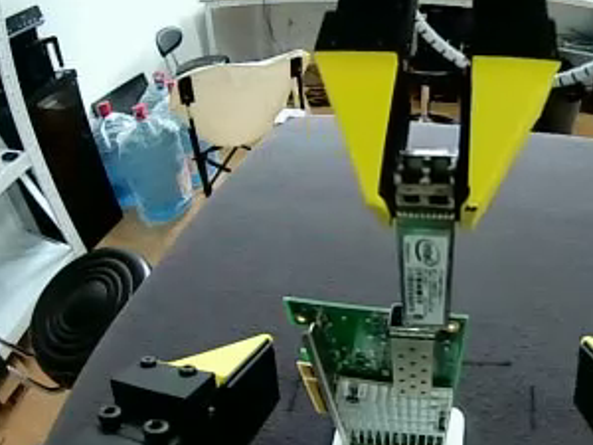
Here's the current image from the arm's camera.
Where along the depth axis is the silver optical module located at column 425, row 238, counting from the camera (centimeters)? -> 11.6 centimeters
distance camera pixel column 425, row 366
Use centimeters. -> 14.4 centimeters
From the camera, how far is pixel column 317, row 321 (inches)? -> 5.9 inches
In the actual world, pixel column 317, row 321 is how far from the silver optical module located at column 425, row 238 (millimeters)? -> 54 millimeters
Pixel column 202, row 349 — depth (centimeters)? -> 31.9 centimeters
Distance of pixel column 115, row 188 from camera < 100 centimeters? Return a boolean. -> False
